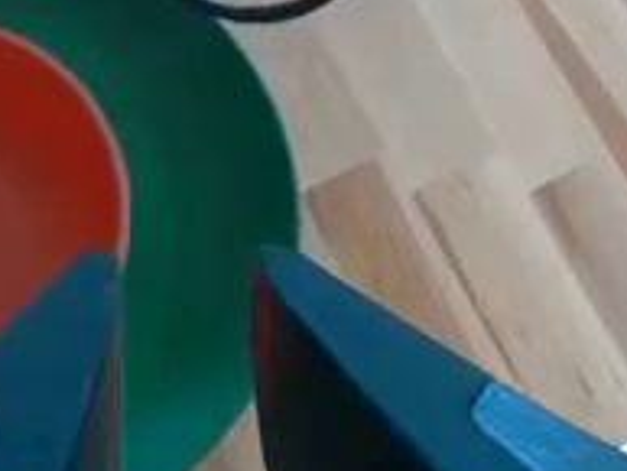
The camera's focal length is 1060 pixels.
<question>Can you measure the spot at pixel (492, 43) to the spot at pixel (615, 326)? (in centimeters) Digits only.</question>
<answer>13.4</answer>
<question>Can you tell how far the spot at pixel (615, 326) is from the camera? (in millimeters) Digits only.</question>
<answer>493</answer>
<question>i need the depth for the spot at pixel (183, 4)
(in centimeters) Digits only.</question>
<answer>44.2</answer>
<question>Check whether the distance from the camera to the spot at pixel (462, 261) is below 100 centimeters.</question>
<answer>yep</answer>
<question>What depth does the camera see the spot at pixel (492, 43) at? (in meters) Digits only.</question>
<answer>0.503</answer>
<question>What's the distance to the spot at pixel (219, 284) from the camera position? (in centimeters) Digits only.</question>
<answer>44.7</answer>
